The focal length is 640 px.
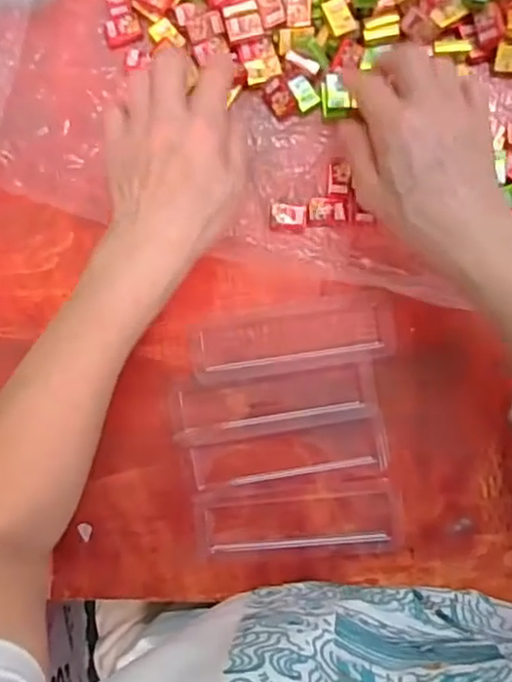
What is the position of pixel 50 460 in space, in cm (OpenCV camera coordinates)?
(-11.3, 6.5, 34.7)

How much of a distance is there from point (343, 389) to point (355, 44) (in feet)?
0.793

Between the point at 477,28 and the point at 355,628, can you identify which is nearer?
the point at 355,628

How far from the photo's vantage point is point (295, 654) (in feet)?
1.000

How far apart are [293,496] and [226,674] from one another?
0.174m

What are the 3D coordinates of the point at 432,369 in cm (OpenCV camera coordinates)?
(12.1, 1.9, 45.0)

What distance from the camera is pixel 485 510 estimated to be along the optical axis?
0.447 metres

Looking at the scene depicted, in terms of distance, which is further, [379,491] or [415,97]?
[379,491]

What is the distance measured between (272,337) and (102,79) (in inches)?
9.05

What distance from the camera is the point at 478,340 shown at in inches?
17.59

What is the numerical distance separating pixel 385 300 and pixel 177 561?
0.754ft

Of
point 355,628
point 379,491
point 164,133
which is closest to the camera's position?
point 355,628

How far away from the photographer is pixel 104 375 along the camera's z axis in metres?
0.368

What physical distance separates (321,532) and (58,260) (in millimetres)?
267

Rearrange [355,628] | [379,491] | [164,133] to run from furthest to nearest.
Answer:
[379,491], [164,133], [355,628]

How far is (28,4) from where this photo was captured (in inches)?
18.30

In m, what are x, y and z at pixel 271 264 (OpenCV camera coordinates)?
(0.011, -0.054, 0.460)

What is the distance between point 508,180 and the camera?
460 mm

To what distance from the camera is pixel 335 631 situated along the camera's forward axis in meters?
0.333

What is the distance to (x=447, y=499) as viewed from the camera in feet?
1.468

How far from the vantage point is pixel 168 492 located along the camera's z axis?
441mm

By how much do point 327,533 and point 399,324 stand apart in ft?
0.499

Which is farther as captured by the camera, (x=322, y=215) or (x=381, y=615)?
(x=322, y=215)
